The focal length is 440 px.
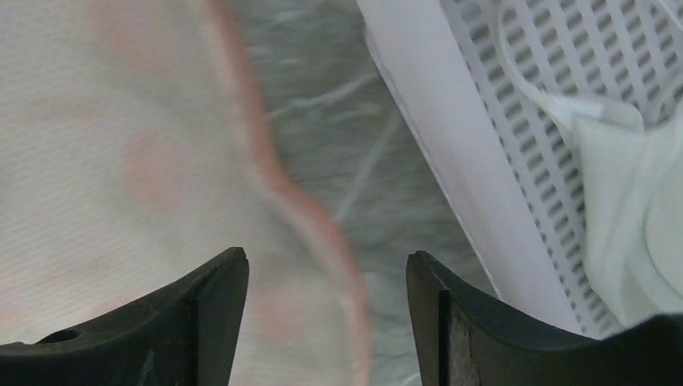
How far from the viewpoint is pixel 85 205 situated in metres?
0.157

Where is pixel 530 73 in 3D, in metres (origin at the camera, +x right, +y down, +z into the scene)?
(0.086, -0.054, 0.198)

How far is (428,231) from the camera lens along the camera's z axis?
20.3cm

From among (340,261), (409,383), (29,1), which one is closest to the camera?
(29,1)

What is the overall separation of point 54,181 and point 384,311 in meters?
0.144

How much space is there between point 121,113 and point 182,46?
0.032 m

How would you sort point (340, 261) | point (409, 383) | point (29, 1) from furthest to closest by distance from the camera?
point (409, 383) → point (340, 261) → point (29, 1)

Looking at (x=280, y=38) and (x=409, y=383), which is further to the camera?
(x=409, y=383)

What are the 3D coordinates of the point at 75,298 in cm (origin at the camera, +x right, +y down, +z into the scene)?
(-10.0, 4.0, 16.1)

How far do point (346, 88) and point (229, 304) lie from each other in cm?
10.0

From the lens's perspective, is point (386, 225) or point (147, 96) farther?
point (386, 225)

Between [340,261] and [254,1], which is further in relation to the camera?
[340,261]

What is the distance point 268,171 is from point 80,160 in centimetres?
6.7

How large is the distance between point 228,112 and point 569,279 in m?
0.191

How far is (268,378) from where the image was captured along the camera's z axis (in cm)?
19.0

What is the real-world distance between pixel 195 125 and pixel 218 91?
1.5 centimetres

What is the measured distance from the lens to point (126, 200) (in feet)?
0.527

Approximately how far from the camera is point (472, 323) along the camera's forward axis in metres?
0.080

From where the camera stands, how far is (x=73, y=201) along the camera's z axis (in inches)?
6.12

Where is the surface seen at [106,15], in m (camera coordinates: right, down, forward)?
(-0.080, -0.061, 0.149)

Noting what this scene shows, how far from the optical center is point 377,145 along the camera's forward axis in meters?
0.188

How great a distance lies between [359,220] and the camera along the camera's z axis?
0.627 feet

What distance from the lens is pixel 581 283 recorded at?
0.232m
